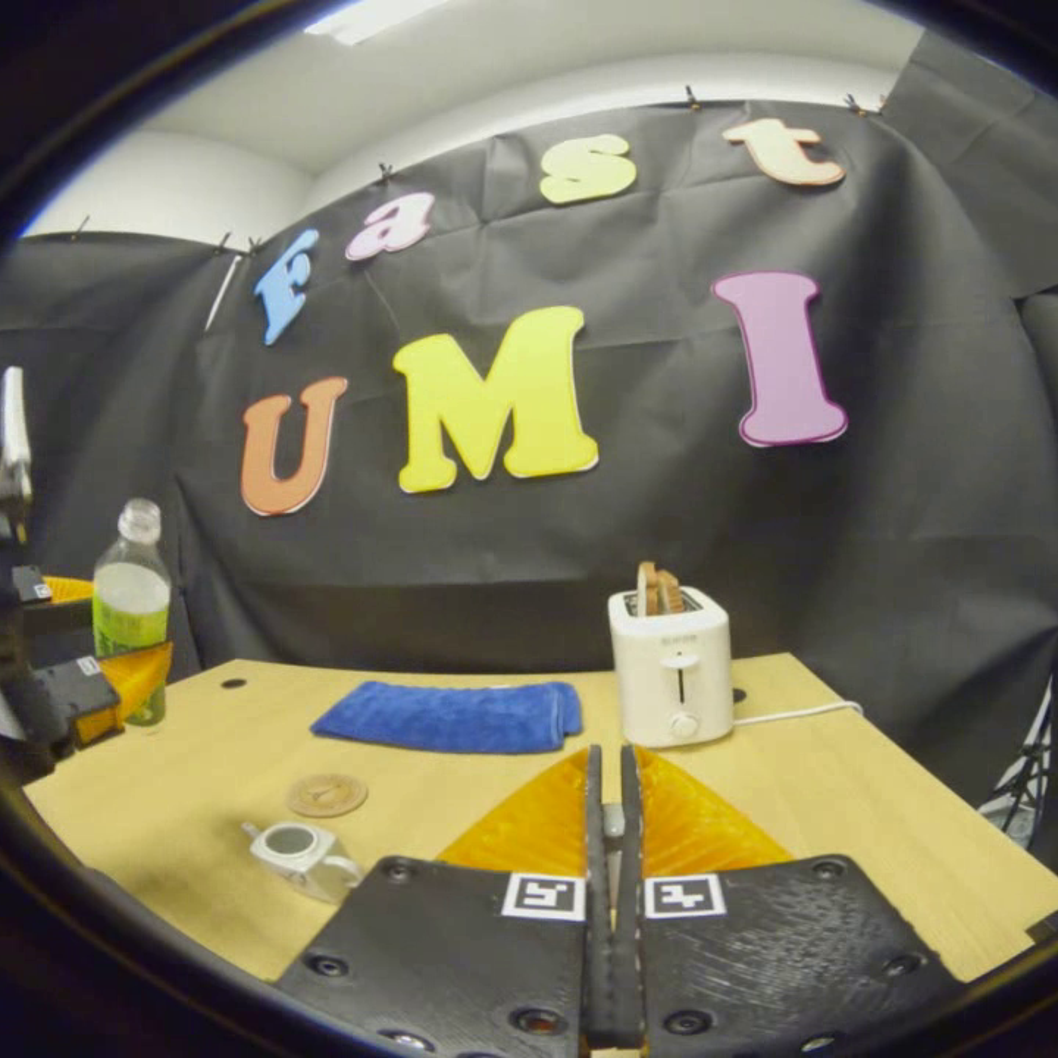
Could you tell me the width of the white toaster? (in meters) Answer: Close to 0.111 m.
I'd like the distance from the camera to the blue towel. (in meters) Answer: Its depth is about 0.580 m.
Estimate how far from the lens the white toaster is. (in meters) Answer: That's 0.439 m.
